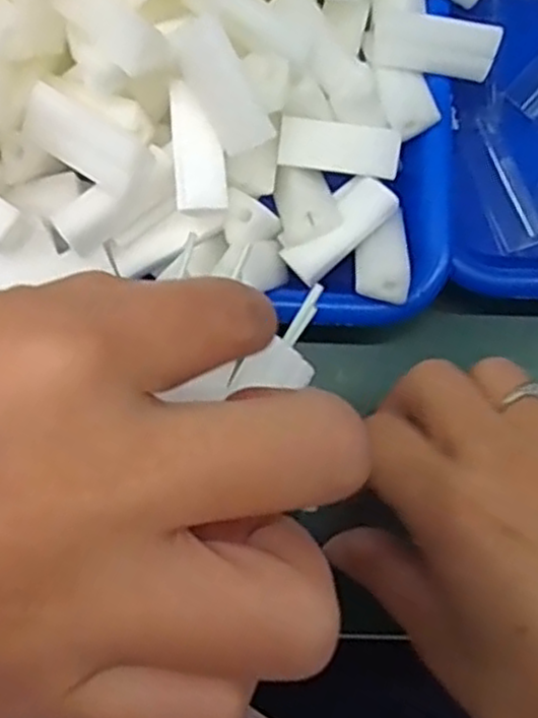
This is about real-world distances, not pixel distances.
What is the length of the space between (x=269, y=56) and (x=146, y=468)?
186mm

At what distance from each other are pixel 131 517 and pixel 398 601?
14.4cm

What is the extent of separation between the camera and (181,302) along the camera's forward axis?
0.434 ft

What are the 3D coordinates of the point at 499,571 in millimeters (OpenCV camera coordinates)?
(58, 53, 196)

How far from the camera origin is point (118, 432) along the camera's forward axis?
4.47 inches

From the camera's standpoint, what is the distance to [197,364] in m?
0.135

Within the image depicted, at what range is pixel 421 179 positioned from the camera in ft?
0.947

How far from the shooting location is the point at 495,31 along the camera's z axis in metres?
0.274

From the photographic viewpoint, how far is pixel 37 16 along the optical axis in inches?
9.86

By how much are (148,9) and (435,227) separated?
0.130m

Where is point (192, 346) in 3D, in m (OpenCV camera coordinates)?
(-0.013, -0.002, 0.133)

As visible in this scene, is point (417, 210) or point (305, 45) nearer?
point (305, 45)

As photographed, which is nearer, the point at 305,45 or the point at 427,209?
the point at 305,45

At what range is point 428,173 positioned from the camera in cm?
28.7

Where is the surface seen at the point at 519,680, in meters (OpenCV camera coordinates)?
(0.061, 0.078, 0.193)

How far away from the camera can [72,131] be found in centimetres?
25.3

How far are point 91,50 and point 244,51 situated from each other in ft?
0.165

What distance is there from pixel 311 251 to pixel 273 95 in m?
0.058

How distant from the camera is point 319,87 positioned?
271 mm

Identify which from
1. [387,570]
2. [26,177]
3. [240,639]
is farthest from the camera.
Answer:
[26,177]

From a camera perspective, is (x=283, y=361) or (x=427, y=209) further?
(x=427, y=209)

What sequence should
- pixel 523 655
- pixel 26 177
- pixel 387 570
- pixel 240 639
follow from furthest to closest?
1. pixel 26 177
2. pixel 387 570
3. pixel 523 655
4. pixel 240 639

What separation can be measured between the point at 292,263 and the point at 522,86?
0.126 m
